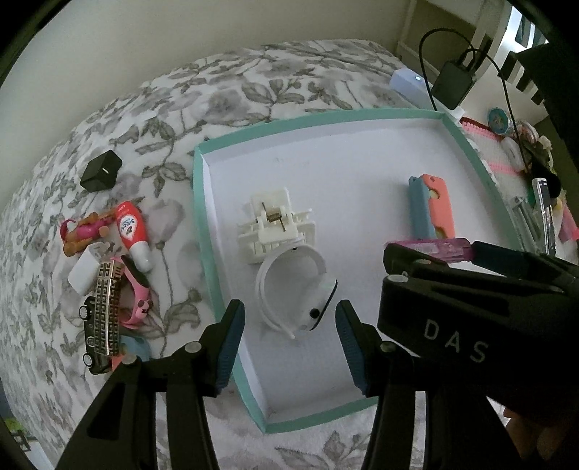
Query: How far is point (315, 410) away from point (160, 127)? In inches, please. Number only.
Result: 13.3
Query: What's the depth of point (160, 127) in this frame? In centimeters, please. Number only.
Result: 21.5
